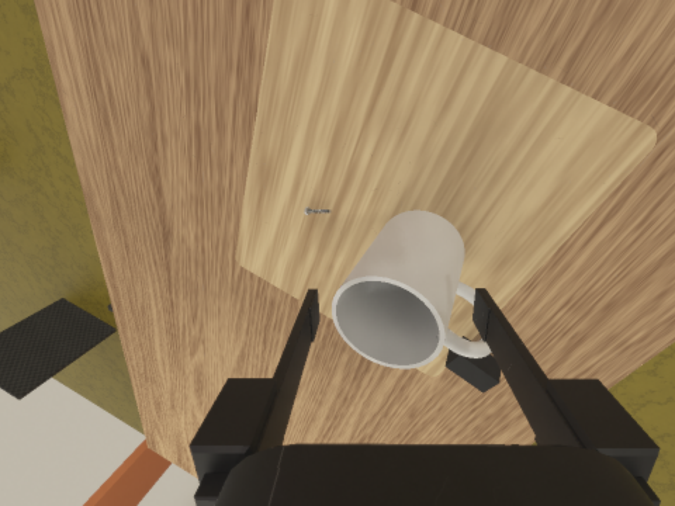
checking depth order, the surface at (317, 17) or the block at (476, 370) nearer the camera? The surface at (317, 17).
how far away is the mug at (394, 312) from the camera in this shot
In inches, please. 9.9 inches.
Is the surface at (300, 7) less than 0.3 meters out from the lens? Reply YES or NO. YES.
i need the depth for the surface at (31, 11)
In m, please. 1.551 meters.
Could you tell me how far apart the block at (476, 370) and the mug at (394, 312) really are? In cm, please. 9.5 centimeters.
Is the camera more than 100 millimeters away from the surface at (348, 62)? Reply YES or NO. YES.
